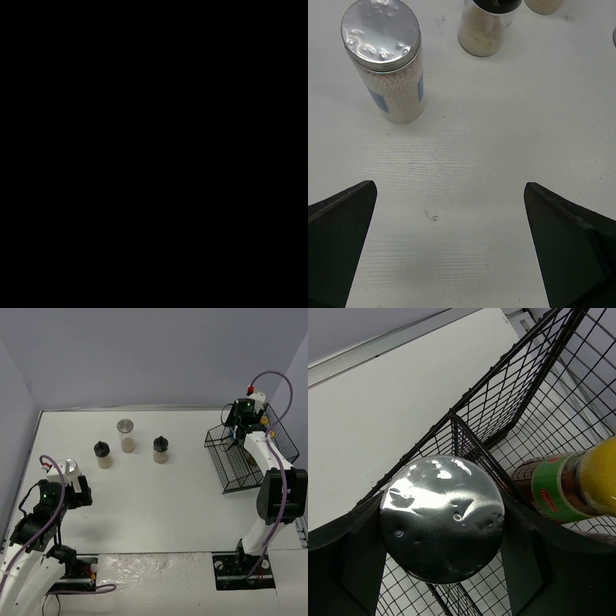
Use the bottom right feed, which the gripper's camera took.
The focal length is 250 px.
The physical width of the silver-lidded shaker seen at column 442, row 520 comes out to 6 cm.
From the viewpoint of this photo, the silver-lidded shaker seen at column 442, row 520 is 11 cm away.
